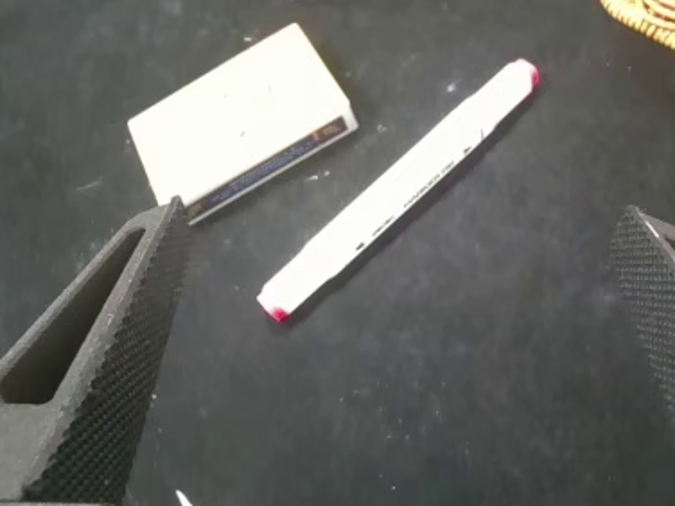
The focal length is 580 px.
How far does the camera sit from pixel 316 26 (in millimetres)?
300

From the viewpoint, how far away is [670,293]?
0.10 metres

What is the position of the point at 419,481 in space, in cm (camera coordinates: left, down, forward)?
(-2.9, 8.0, 20.2)

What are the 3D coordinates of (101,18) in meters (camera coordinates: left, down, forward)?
(0.141, -0.140, 0.351)

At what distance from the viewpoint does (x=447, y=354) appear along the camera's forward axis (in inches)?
8.52

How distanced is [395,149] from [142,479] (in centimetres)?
17.1

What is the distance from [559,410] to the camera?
19.8 cm

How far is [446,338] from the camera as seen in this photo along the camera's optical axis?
0.717ft

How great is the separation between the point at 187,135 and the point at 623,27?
0.659 feet

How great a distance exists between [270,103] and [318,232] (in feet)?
0.21

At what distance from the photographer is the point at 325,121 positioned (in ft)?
0.84

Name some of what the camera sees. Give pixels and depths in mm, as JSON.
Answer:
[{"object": "marker", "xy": [397, 189], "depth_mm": 236}]

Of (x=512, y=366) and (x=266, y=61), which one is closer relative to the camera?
(x=512, y=366)

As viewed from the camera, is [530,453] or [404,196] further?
[404,196]

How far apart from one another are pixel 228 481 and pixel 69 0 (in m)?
0.31

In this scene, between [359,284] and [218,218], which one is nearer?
[359,284]

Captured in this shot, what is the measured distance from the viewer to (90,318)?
98mm

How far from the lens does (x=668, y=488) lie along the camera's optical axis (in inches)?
7.09
